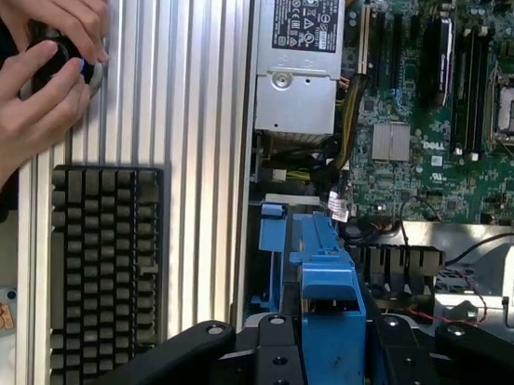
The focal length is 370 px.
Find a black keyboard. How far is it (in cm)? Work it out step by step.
Location: (106, 215)
Edges: (51, 281), (158, 284)
Apparent size = √((158 − 51)² + (284 − 281)²) = 107 px
True size ≈ 12.0 cm
Depth = focal length × true size ÷ apparent size = 370 × 12.0 ÷ 107 = 41.5 cm
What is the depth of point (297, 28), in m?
0.29
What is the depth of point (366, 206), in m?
0.45
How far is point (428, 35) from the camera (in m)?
0.41
